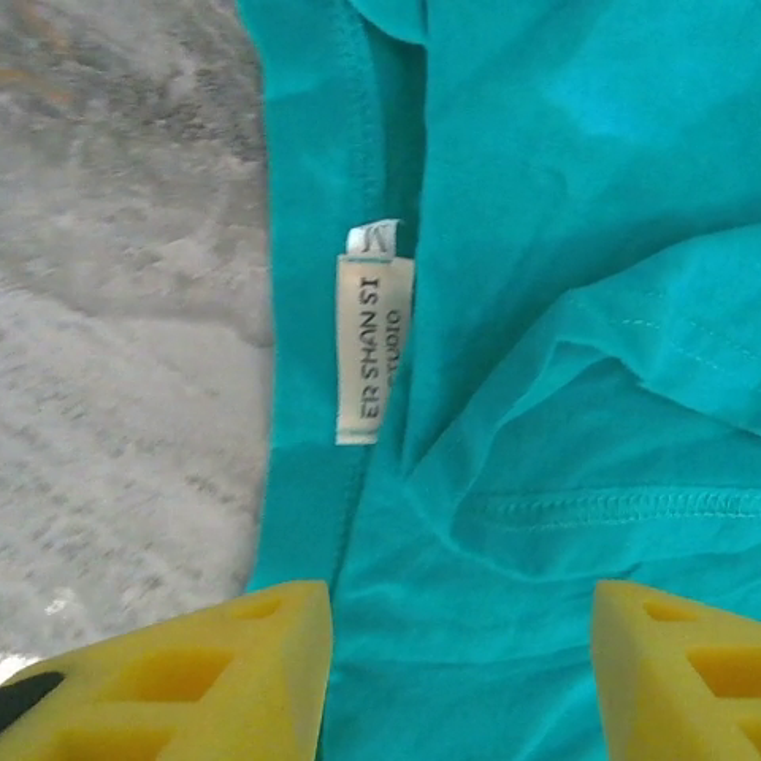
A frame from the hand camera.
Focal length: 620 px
Question: How far are the fingers' ends from the teal cloth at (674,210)?
[1] 47mm [2] 155mm [3] 104mm [4] 70mm
Answer: [3]

